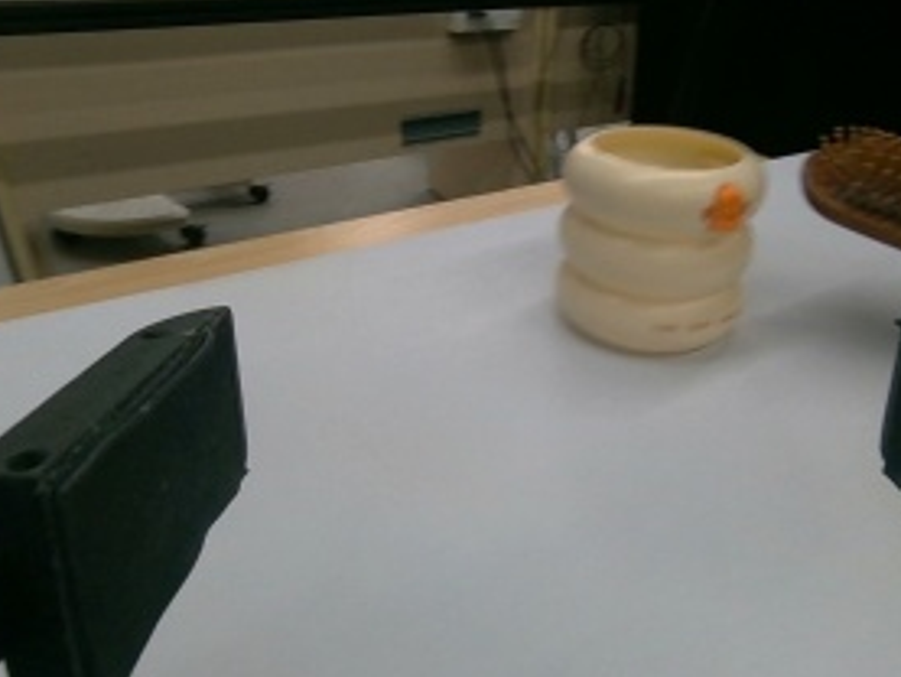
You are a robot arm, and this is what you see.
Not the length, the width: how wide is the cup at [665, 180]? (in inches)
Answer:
3.8 in
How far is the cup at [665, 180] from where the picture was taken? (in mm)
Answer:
324 mm
